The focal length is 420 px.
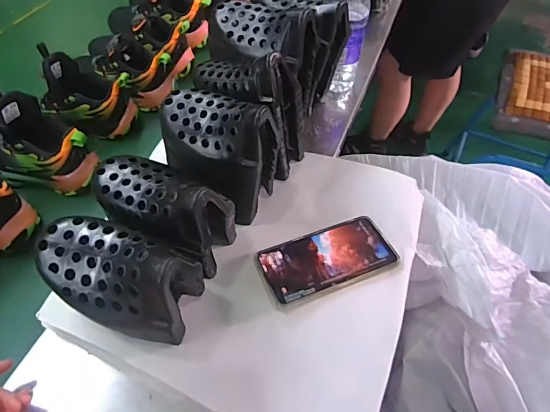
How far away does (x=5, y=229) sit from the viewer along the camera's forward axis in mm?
562

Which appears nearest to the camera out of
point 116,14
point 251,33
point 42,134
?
point 251,33

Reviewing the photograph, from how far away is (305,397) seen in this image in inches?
17.29

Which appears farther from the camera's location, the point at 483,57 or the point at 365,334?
the point at 483,57

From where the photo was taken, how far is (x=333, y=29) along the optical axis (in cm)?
57.9

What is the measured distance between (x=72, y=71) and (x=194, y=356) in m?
0.51

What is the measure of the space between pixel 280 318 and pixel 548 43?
88.41 inches

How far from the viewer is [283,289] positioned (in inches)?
18.86

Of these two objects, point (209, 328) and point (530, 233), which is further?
point (530, 233)

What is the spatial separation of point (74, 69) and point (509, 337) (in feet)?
2.71

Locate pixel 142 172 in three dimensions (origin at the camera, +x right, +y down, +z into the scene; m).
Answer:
(-0.140, -0.036, 0.429)

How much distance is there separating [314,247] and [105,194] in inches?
9.85

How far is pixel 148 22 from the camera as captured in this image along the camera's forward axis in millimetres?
741

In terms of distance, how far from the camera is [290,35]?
516 mm

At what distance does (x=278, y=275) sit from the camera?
491 millimetres

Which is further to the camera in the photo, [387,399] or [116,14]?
[116,14]

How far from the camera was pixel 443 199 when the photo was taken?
820 millimetres

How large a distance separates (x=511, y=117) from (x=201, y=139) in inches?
35.48

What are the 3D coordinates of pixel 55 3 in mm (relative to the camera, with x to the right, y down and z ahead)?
(-569, -525, 1001)

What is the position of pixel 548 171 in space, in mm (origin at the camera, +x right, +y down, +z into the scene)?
(706, -95, 1157)

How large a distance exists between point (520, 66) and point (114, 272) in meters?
1.20

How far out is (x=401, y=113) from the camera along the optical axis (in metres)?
1.43

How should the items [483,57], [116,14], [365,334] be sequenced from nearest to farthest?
[365,334]
[116,14]
[483,57]
